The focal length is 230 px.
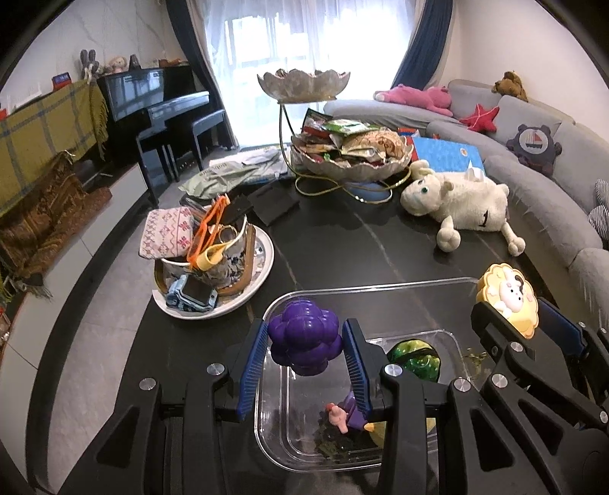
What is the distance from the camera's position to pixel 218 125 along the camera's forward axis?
2.077 m

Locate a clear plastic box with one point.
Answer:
(274, 449)

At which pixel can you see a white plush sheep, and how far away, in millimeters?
(457,206), 374 millimeters

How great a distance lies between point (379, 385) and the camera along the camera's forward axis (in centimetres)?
7.0

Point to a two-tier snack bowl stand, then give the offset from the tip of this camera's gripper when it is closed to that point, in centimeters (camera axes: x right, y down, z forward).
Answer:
[350,156], offset (8.8, -24.1, 27.9)

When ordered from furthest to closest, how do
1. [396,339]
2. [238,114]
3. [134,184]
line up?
1. [238,114]
2. [134,184]
3. [396,339]

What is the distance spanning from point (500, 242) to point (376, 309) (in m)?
0.391

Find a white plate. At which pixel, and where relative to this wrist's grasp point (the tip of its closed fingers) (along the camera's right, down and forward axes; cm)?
(263, 267), offset (-6.2, -3.1, 21.9)

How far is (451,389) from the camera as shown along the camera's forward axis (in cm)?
6.1

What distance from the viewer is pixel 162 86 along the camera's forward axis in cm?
149.8

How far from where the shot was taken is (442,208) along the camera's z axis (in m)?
0.391

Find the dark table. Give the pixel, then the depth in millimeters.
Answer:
(381, 251), 378 millimeters

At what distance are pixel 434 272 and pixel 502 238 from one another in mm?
249

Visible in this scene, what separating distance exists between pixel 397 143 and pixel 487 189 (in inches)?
8.79

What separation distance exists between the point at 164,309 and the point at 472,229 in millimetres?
582

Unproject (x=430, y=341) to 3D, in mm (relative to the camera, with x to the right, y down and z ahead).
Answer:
(159, 97, 256)

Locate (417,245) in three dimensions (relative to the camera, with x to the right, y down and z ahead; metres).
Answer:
(0.199, -0.034, 0.383)

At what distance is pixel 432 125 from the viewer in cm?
130.2

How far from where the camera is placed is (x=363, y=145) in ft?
1.395

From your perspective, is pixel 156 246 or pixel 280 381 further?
pixel 156 246

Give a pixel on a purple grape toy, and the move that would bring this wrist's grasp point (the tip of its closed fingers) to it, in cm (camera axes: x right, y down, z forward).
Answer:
(303, 337), offset (0.0, -0.3, -3.1)

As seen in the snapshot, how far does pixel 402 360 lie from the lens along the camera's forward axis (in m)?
0.190

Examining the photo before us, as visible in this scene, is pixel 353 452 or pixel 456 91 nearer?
pixel 353 452
